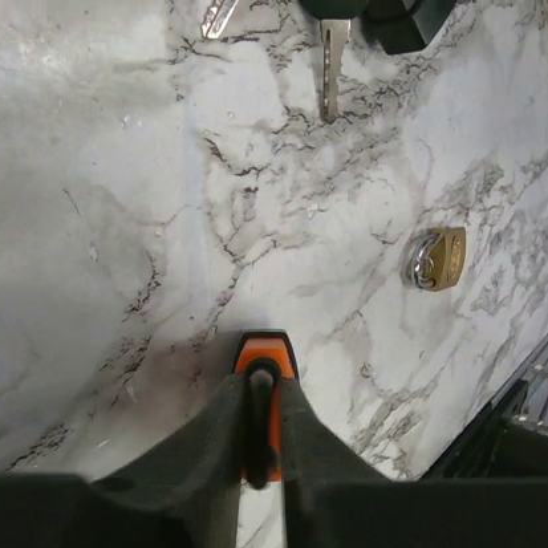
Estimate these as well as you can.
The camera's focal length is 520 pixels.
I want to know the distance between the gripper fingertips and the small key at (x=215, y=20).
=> Roughly 0.111m.
